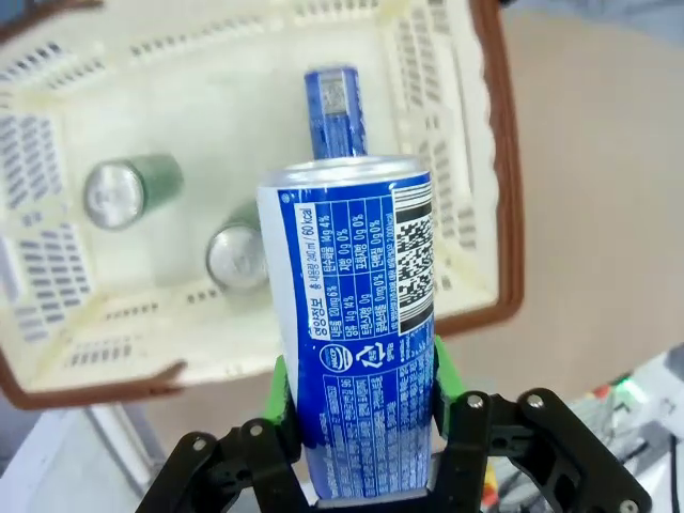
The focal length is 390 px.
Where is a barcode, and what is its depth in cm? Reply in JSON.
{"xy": [414, 259], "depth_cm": 10.5}
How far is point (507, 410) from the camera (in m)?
0.105
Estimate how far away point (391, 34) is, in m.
0.334
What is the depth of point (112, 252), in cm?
38.2
